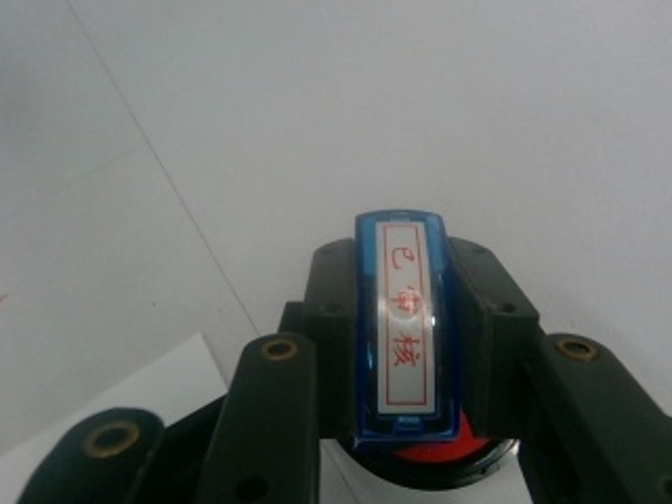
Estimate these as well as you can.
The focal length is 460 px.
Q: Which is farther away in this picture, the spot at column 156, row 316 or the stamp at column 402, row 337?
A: The spot at column 156, row 316
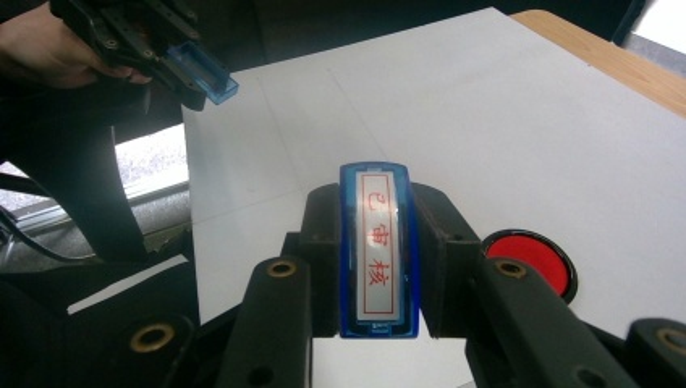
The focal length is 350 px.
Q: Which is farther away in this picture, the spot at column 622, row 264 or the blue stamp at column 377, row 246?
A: The spot at column 622, row 264
